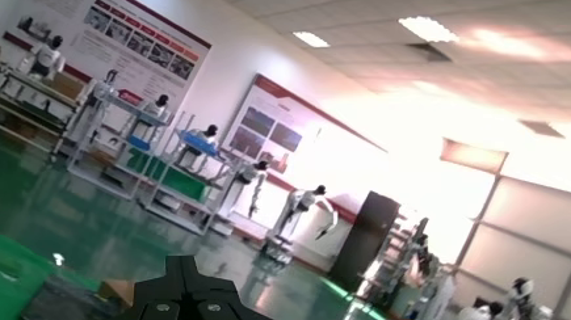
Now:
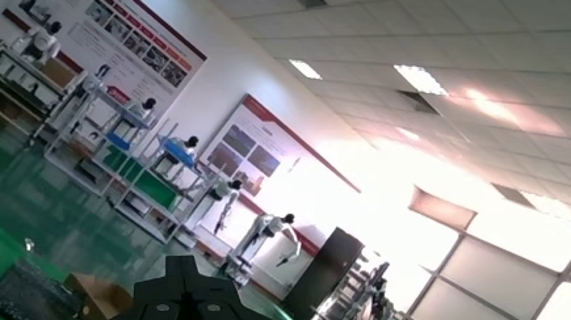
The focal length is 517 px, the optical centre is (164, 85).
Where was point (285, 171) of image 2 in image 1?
[309, 143]
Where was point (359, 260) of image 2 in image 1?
[397, 219]
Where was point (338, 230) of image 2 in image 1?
[371, 193]
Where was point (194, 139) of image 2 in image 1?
[213, 128]
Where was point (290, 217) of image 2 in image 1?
[322, 188]
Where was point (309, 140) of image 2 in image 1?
[327, 109]
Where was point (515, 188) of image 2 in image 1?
[542, 121]
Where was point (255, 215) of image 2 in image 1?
[286, 193]
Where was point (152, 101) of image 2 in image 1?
[165, 97]
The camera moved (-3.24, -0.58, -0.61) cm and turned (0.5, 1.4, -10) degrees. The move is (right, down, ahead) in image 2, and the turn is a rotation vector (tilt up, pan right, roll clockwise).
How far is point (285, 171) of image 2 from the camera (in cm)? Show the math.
Same point in image 1: (309, 143)
Lens distortion: small
Without the rotation = (309, 143) rotated by (-0.5, -1.4, 10) degrees = (283, 170)
Shift in x = 283 - 285 = -2 px, too small to triangulate
Depth by eye ≈ 839.9 cm
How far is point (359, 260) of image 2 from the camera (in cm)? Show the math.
Same point in image 1: (397, 219)
Lens distortion: small
Without the rotation = (397, 219) rotated by (-0.5, -1.4, 10) degrees = (356, 260)
Shift in x = 356 - 359 = -3 px, too small to triangulate
Depth by eye ≈ 784.3 cm
